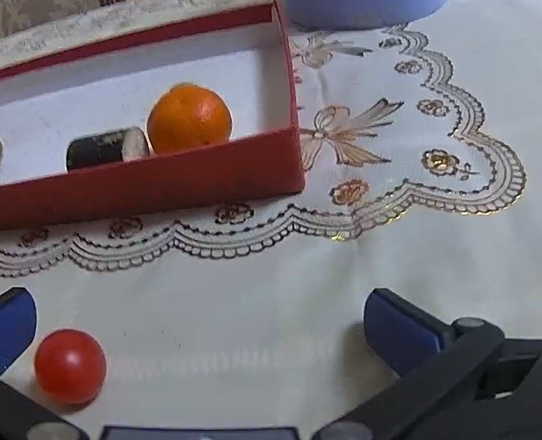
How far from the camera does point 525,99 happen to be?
253 mm

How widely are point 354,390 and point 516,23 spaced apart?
0.321 meters

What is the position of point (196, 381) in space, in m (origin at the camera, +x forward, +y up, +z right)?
(0.160, -0.054, -0.023)

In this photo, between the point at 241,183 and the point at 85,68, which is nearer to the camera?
the point at 241,183

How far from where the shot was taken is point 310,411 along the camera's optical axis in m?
0.144

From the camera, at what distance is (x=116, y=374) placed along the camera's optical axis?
0.547 feet

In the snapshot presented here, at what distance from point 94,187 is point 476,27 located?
0.298 meters

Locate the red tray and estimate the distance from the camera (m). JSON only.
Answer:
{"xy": [80, 202], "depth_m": 0.229}

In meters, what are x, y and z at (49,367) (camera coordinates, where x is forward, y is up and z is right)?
(0.148, -0.050, -0.071)

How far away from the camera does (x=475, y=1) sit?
38.6 cm

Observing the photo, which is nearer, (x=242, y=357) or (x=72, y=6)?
(x=242, y=357)

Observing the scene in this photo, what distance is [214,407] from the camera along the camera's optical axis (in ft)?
0.495

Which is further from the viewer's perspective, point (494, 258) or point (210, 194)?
point (210, 194)

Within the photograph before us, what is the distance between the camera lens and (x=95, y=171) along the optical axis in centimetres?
21.4

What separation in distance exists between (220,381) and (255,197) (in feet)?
0.315

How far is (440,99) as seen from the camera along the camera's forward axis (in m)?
0.268

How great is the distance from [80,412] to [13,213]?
127 mm

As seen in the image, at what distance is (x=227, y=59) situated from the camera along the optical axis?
1.179 ft
